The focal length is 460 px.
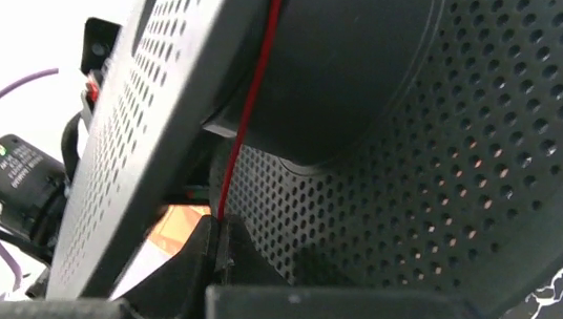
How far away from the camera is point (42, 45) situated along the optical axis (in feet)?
2.037

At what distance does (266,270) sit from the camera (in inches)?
3.71

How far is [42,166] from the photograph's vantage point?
29.0 centimetres

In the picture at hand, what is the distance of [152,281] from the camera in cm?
8.7

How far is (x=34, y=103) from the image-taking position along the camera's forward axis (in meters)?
0.619

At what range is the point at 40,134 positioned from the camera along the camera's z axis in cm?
62.4

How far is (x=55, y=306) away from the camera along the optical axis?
33 millimetres

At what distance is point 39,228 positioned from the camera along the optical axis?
0.289m
